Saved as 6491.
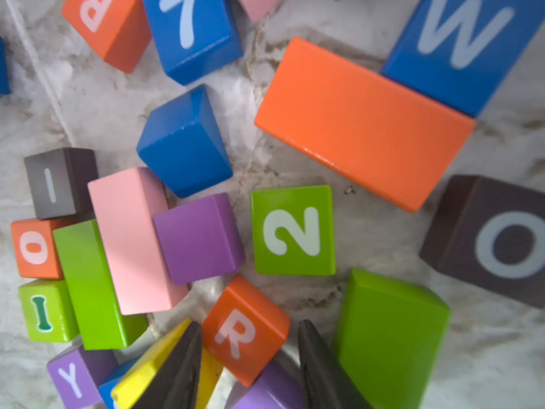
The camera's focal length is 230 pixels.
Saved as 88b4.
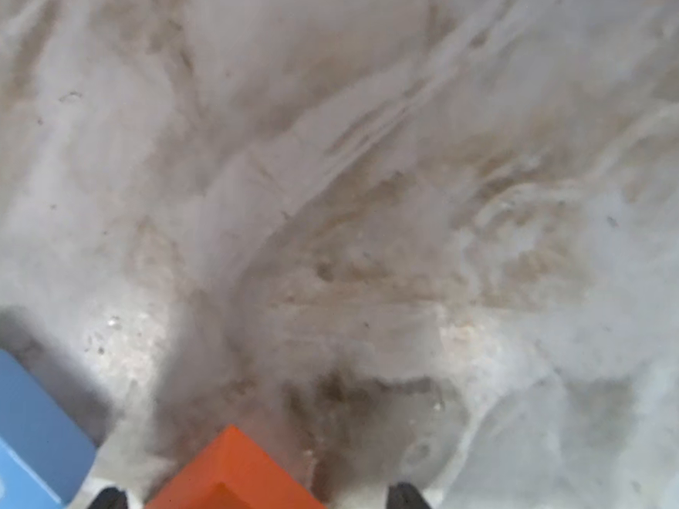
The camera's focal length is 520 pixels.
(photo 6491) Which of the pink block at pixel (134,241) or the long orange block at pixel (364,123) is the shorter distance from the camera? The long orange block is closer to the camera.
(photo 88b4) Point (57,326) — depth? It's 9.6 cm away.
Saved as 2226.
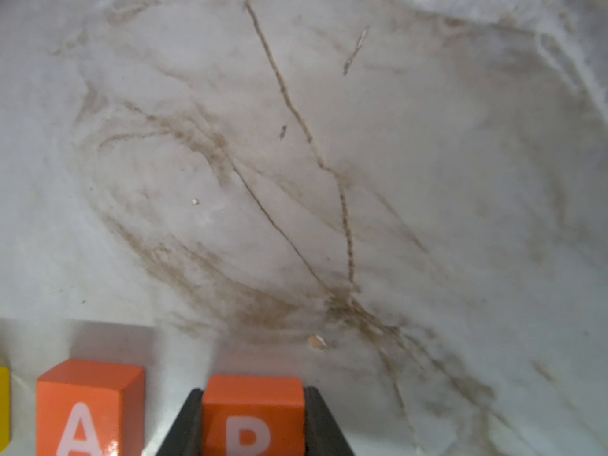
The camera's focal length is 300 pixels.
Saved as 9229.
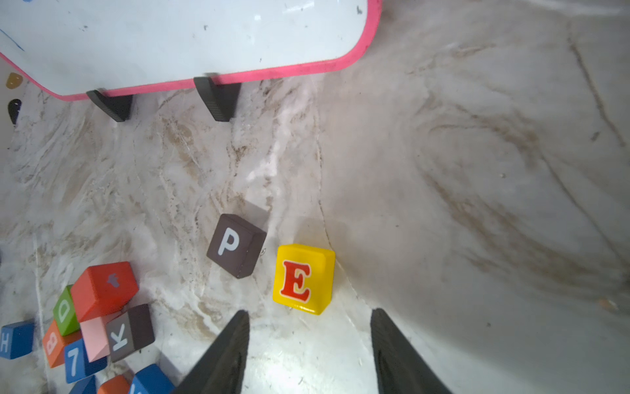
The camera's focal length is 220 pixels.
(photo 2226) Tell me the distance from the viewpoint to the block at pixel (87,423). Estimated at 8.0 cm.
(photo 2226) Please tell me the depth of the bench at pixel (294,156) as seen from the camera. Roughly 9.7 cm.
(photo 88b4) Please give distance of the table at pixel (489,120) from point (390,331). ~3.8 cm
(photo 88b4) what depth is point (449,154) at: I'd say 9.0 cm.
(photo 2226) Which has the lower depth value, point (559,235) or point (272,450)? It's point (272,450).
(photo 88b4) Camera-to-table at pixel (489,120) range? Maybe 8.9 cm.
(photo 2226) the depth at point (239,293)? 9.7 cm, roughly.
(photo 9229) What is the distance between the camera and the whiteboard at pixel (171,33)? Somewhere near 13.7 cm.
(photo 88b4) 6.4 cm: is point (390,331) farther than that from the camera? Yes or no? yes
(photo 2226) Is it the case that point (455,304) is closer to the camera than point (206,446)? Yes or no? no
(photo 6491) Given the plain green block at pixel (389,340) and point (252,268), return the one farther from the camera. Point (252,268) is farther.
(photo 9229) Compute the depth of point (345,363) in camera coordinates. 12.2 cm from the camera.
